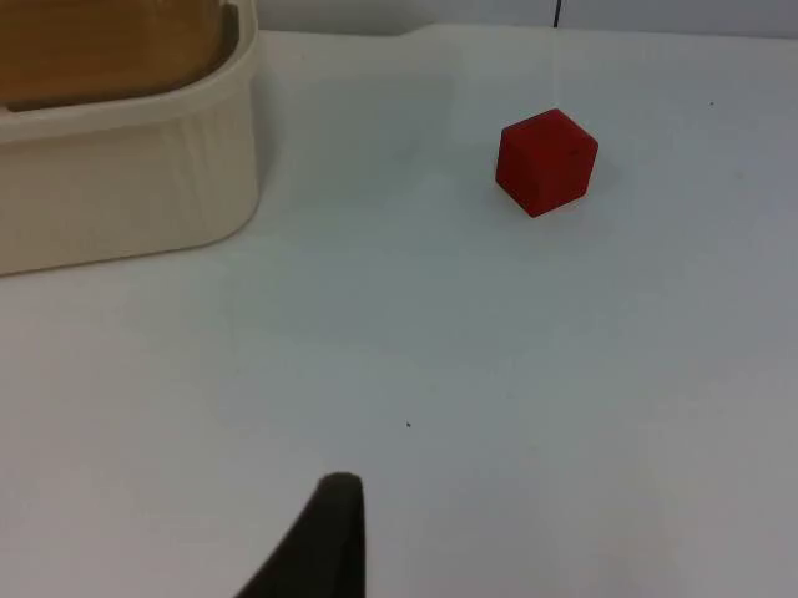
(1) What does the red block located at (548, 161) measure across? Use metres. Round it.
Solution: 0.08 metres.
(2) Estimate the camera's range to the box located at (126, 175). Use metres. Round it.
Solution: 0.47 metres.
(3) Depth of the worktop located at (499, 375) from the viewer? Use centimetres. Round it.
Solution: 47 centimetres.
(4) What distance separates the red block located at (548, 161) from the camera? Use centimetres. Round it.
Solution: 53 centimetres.
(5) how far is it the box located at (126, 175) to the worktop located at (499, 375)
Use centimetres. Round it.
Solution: 26 centimetres.
